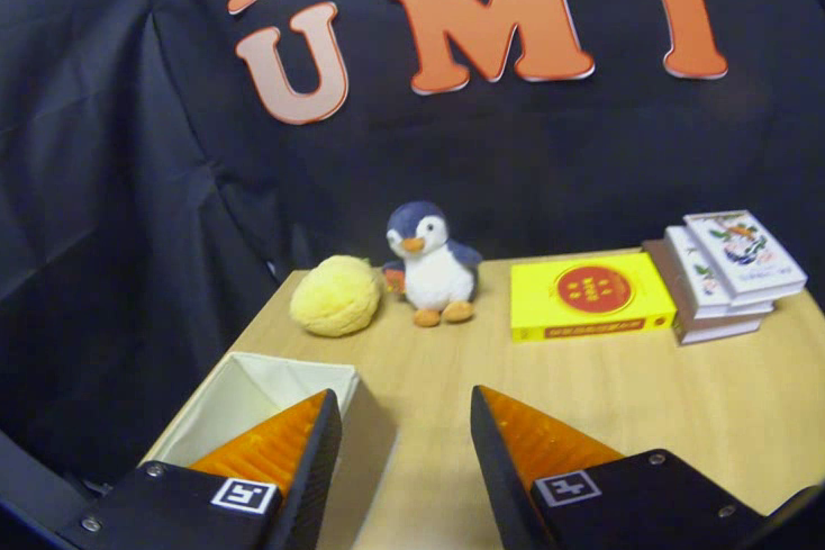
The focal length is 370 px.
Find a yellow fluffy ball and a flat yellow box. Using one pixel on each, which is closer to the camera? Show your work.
Yellow fluffy ball: pixel (335, 295), depth ~ 58.6 cm
Flat yellow box: pixel (589, 296), depth ~ 49.7 cm
Comparison: 49.7 < 58.6
Closer: flat yellow box
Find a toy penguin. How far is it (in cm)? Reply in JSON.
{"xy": [435, 267], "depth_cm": 57.7}
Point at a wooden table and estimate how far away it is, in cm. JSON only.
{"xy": [679, 398], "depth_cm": 31.5}
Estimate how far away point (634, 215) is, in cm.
63.9
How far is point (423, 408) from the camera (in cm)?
43.4
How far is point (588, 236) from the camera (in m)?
0.71
